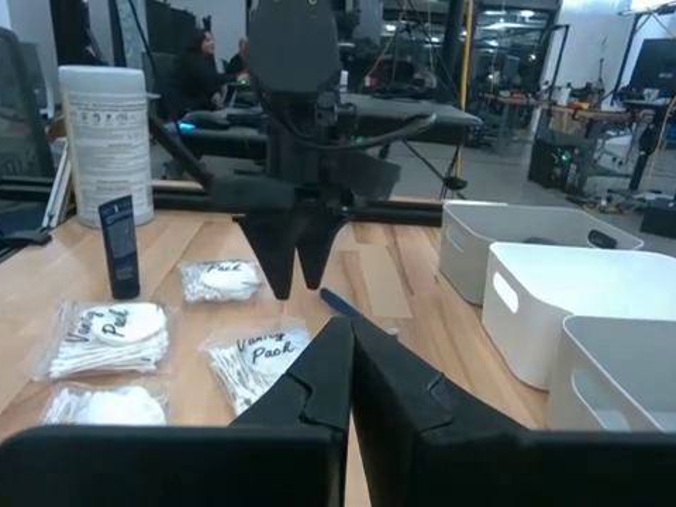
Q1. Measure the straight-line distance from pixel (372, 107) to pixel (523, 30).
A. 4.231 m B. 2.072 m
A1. A.

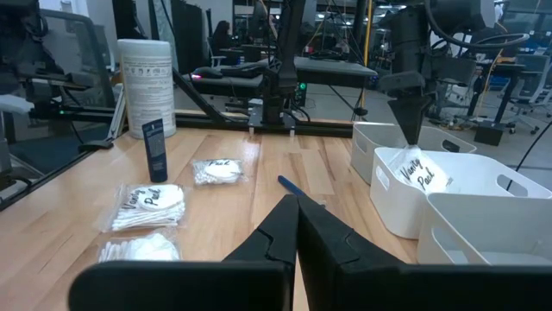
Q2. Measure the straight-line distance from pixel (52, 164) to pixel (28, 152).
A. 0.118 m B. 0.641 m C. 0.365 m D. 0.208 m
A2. D.

